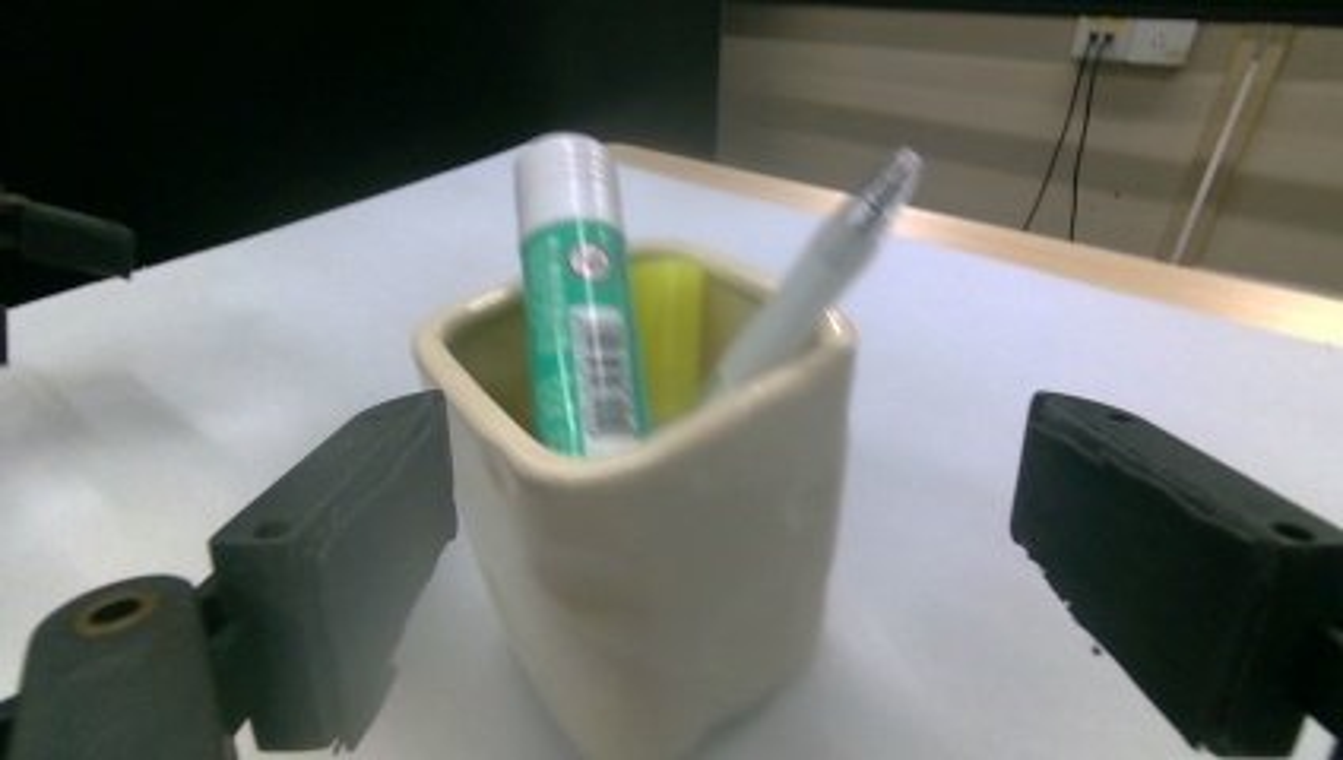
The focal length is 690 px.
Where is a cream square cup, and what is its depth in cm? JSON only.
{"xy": [654, 546], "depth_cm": 12.8}
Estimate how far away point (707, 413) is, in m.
0.13
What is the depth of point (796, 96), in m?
1.59
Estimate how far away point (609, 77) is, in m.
1.12
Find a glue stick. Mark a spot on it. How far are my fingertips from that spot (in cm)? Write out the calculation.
Where the fingertips would meet: pixel (724, 419), depth ~ 11.2 cm
Glue stick: pixel (590, 397), depth ~ 14.0 cm
Forward = object depth - fingertip depth = 14.0 - 11.2 = 2.8 cm
Right of the fingertips ~ -2.5 cm
Down from the fingertips ~ -0.3 cm
Straight-line distance = sqrt(forward**2 + right**2 + down**2) = sqrt(2.8**2 + (-2.5)**2 + (-0.3)**2) = 3.8 cm
